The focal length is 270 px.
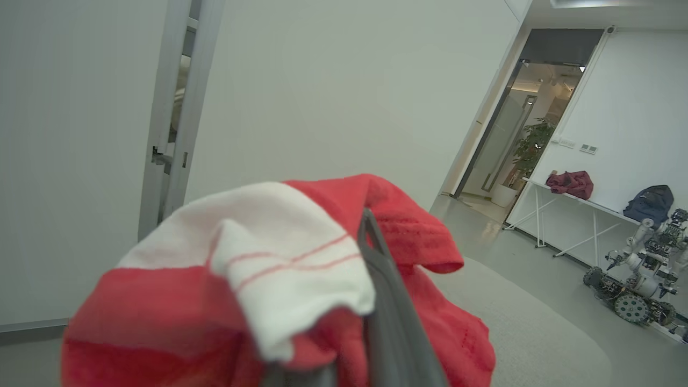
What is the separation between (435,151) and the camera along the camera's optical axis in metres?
1.06

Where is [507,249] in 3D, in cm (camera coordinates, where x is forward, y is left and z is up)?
(271.5, -170.0, -59.9)

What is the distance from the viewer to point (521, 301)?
29.61 inches

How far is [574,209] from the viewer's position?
2915 millimetres

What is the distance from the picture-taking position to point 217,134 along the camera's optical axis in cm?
59.1

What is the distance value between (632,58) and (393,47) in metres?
3.59

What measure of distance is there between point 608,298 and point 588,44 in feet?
9.54

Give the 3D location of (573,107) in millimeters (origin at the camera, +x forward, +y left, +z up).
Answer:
(2990, -2681, 980)

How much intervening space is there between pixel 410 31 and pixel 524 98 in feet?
13.12

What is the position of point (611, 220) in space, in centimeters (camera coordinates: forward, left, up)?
(264.8, -279.9, -30.5)

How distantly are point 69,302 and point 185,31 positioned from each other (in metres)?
0.64

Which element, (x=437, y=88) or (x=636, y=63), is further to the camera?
(x=636, y=63)

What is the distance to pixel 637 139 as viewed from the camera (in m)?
2.54

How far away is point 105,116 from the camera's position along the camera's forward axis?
1.540 ft

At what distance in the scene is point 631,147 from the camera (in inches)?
101.19

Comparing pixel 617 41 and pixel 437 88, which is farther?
pixel 617 41

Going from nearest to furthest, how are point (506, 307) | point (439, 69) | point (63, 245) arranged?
point (63, 245), point (506, 307), point (439, 69)

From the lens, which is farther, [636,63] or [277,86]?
[636,63]

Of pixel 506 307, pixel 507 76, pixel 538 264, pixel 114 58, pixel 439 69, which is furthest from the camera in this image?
pixel 507 76

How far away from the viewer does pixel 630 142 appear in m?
2.58

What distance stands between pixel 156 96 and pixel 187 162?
14.6cm

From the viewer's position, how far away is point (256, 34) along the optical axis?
54.3 cm

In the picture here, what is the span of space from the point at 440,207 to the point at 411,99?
2.81 meters
